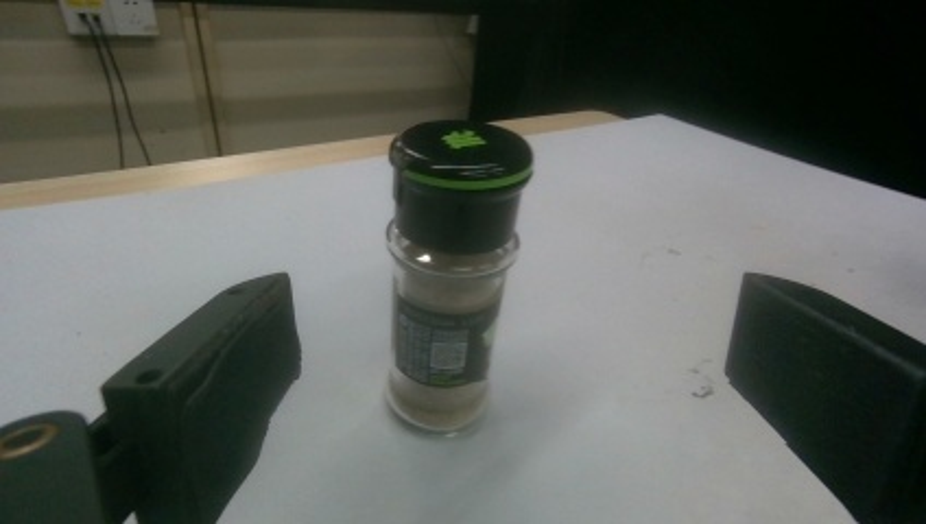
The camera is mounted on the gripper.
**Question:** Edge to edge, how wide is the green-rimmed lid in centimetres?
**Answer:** 4

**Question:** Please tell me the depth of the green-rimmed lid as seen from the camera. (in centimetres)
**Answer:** 13

